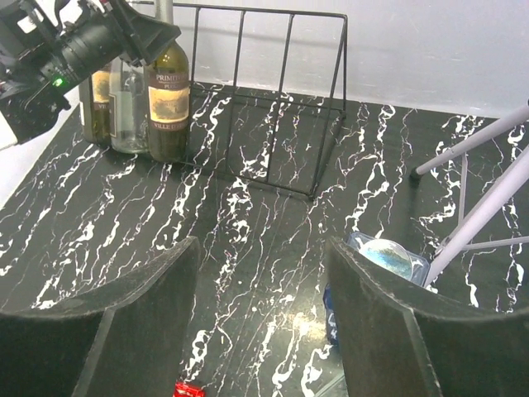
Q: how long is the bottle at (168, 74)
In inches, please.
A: 7.9in end to end.
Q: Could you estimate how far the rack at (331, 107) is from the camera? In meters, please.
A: Its depth is about 0.657m.
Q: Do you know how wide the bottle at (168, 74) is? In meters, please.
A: I'd put it at 0.067m.
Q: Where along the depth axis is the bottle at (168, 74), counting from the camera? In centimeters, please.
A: Its depth is about 52.5cm.
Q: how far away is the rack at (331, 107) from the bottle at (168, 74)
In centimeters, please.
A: That's roughly 32.2cm.
